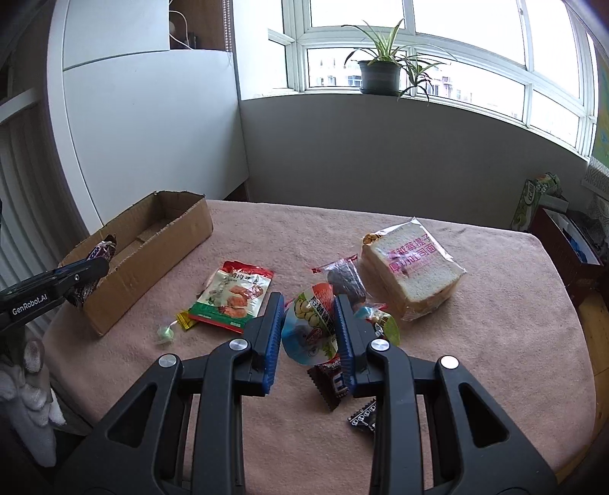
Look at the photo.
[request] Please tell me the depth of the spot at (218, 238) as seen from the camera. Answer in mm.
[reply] 357
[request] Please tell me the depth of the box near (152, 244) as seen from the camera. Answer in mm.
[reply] 254
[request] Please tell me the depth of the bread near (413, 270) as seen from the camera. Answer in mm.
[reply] 229
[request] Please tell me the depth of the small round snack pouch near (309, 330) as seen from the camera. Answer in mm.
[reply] 104
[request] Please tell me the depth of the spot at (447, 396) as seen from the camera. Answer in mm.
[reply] 50
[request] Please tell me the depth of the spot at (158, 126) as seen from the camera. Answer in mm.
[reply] 444
